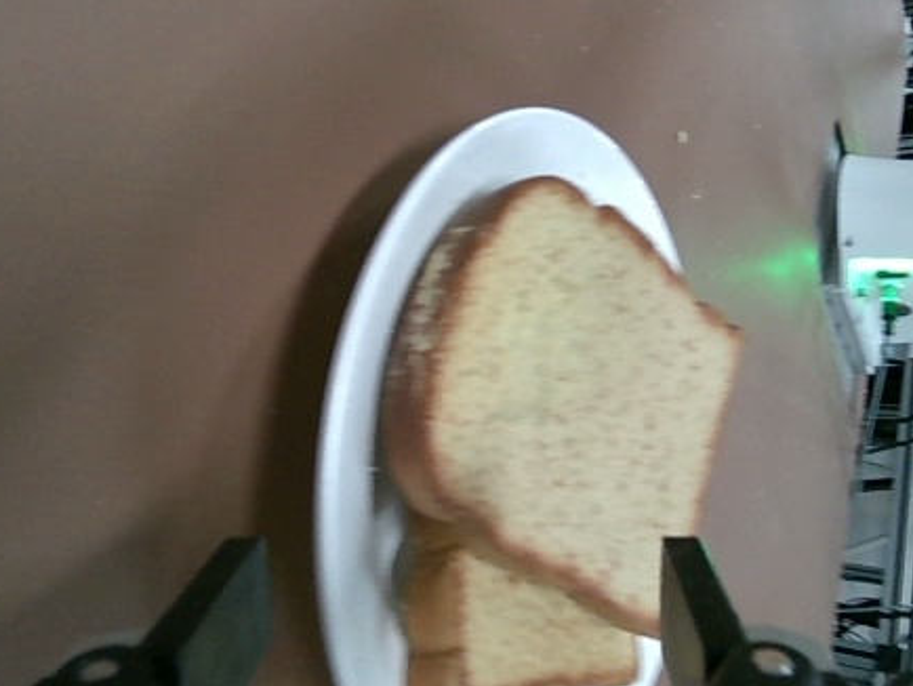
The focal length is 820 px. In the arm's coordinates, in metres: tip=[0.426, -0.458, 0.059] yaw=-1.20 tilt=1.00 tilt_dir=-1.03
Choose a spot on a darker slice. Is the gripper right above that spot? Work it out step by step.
Darker slice: pixel (514, 647)
Spot straight below the gripper: (236, 519)
Error right in the picture: about 0.071 m
Error up in the picture: about -0.049 m
Picture right, in the arm's axes = (cos(yaw), sin(yaw)) = (cos(-1.20), sin(-1.20)) = (0.362, -0.932)
Picture up, in the arm's axes = (-sin(yaw), cos(yaw)) = (0.932, 0.362)
Move = error right * picture right + error up * picture up = 0.071 * (0.362, -0.932) + (-0.049) * (0.932, 0.362) = (-0.020, -0.084) m
Goal = tip + move = (0.426, -0.458) + (-0.020, -0.084) = (0.406, -0.542) m
Length of the move = sqrt((-0.020)^2 + (-0.084)^2) = 0.086 m
Lined up (within 0.02 m)? 0.086 >= 0.02, so no
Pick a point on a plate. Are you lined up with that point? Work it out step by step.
Plate: pixel (348, 470)
Spot straight below the gripper: (236, 519)
Error right in the picture: about 0.016 m
Error up in the picture: about 0.012 m
Picture right, in the arm's axes = (cos(yaw), sin(yaw)) = (cos(-1.20), sin(-1.20)) = (0.362, -0.932)
Picture up, in the arm's axes = (-sin(yaw), cos(yaw)) = (0.932, 0.362)
Move = error right * picture right + error up * picture up = 0.016 * (0.362, -0.932) + 0.012 * (0.932, 0.362) = (0.017, -0.011) m
Goal = tip + move = (0.426, -0.458) + (0.017, -0.011) = (0.443, -0.469) m
Length of the move = sqrt(0.017^2 + (-0.011)^2) = 0.02025 m
Lined up (within 0.02 m)? 0.02025 >= 0.02, so no
